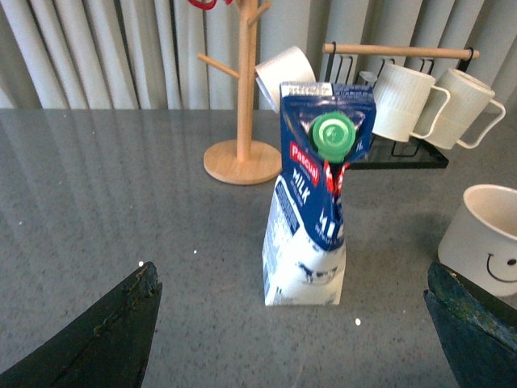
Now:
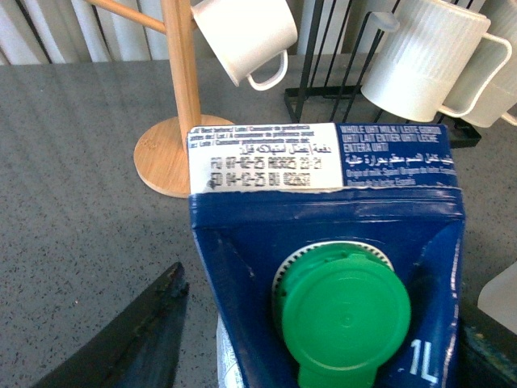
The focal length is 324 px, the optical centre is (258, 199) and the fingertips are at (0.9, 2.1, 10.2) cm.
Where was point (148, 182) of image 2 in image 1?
[213, 173]
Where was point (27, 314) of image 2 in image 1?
[141, 236]
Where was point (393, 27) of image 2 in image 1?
[373, 79]
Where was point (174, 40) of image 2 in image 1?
[243, 83]
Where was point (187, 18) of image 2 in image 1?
[252, 71]
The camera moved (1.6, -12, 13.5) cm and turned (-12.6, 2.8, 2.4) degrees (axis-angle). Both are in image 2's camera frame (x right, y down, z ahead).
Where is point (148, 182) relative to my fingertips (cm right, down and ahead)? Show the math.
Same point in image 1: (213, 173)
Lens distortion: small
With the camera's turn undone = (213, 173) rotated by (12.6, -2.8, -2.4) degrees = (192, 101)
Shift in y = 101 - 182 = -81 px
Pixels from centre = 101 - 199 = -98 px
Depth = (focal length * move down - pixels from centre * move ahead) / shift = (324 * (-12) - (-98) * 13.5) / (-81) = (-3888 - (-1323)) / (-81) = -2565 / (-81) = 31.7 cm
Right of the camera = (x - centre x) * depth / focal length = (148 - 258) * 31.7 / 324 = -10.8 cm
Down from the camera = (y - centre y) * depth / focal length = (182 - 199) * 31.7 / 324 = -1.7 cm
Offset = (right, down, depth) - fingertips = (-10.8, -1.7, 31.7) - (0.9, 2.1, 10.2) = (-11.7, -3.8, 21.5) cm
If I closed now, would that point be between the fingertips? no
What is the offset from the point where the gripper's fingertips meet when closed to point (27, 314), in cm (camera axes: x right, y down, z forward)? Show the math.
Same point in image 1: (141, 236)
Lens distortion: small
With the camera's turn undone = (141, 236) rotated by (12.6, -2.8, -2.4) degrees = (123, 170)
Shift in y = 170 - 314 = -144 px
Pixels from centre = 170 - 199 = -29 px
Depth = (focal length * move down - pixels from centre * move ahead) / shift = (324 * (-12) - (-29) * 13.5) / (-144) = (-3888 - (-391.5)) / (-144) = -3496.5 / (-144) = 24.3 cm
Right of the camera ≈ -17.5 cm
Down from the camera ≈ 8.8 cm
Offset = (right, down, depth) - fingertips = (-17.5, 8.8, 24.3) - (0.9, 2.1, 10.2) = (-18.4, 6.7, 14.1) cm
If I closed now, would that point be between the fingertips? no
